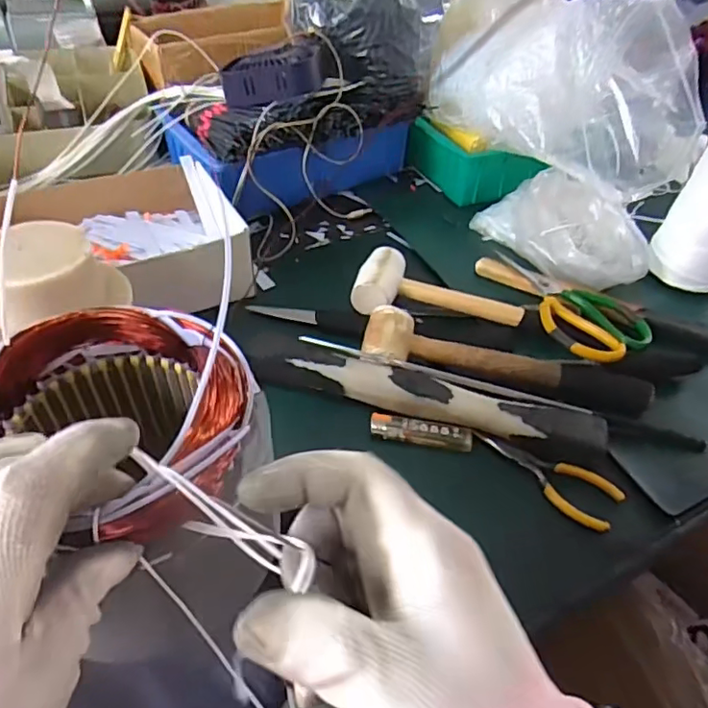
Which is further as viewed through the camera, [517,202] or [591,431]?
[517,202]

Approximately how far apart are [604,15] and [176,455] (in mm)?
606

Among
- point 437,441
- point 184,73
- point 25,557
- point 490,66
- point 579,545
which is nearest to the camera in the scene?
point 25,557

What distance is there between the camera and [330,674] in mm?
165

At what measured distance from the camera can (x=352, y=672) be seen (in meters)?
0.165

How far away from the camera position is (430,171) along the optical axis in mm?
799

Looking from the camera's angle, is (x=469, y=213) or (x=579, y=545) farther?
(x=469, y=213)

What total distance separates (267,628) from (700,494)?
414mm

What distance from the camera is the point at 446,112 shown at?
75.7 centimetres

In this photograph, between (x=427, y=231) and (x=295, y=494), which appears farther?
(x=427, y=231)

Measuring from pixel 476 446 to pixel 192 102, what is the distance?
562 millimetres

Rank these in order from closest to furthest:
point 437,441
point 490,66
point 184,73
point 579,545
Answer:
point 579,545 < point 437,441 < point 490,66 < point 184,73

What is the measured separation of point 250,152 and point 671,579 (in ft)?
3.641

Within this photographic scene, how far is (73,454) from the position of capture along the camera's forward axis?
196mm

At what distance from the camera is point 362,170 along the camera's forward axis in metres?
0.773

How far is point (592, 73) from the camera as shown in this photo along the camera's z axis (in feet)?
1.852

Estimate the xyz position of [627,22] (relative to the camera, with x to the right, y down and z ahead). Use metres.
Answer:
(0.272, -0.329, 0.563)

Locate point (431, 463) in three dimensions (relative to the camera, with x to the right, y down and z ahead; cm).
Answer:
(6.5, 9.1, 47.0)

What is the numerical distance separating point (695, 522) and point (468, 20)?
77.4cm

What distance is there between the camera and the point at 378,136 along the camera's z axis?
73.7cm

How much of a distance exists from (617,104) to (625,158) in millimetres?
68

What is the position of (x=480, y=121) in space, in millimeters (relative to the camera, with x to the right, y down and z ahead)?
(157, -287, 700)

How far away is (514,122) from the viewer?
0.649 m
